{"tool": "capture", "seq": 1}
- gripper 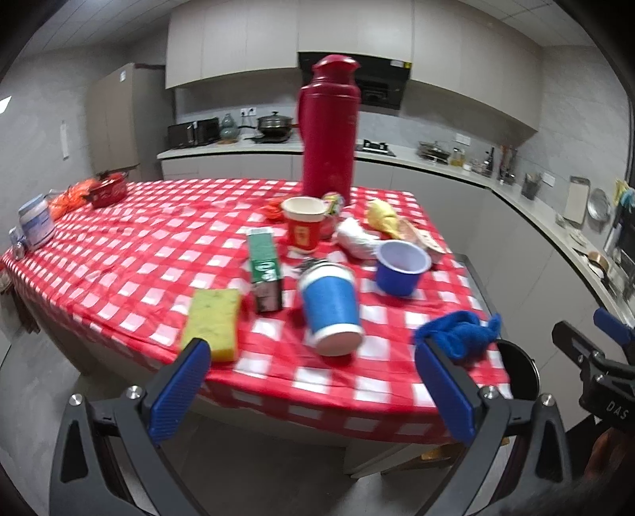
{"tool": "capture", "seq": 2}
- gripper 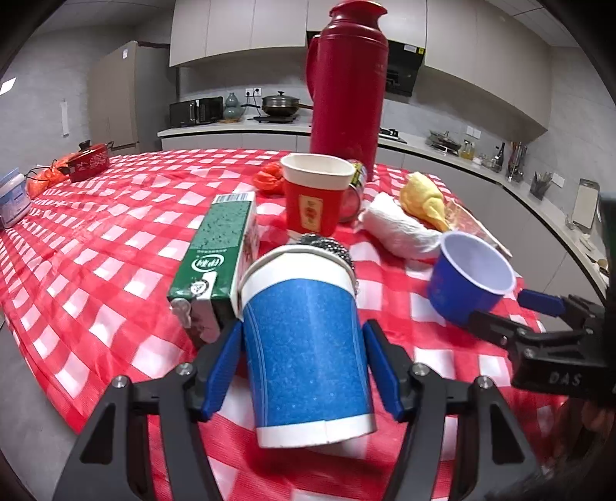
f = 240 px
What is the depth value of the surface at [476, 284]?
13.4 cm

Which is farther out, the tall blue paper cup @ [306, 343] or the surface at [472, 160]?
the surface at [472, 160]

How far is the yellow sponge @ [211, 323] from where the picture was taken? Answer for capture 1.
24.8 cm

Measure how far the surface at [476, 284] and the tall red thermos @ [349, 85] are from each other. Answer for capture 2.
34.3 cm

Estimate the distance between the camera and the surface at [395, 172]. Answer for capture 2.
49.9 cm

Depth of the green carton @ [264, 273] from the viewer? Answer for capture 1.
27.7 cm

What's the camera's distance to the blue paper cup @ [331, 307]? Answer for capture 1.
23.5 cm

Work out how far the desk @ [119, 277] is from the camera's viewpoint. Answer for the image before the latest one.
32.6 cm

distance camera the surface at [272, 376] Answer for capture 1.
22.4 cm

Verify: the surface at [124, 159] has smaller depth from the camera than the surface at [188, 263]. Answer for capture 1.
no

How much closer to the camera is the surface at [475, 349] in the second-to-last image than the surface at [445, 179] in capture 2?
119.1 cm

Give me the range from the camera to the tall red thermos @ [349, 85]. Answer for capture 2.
29.4 cm

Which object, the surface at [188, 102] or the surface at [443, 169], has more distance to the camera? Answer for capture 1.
the surface at [188, 102]

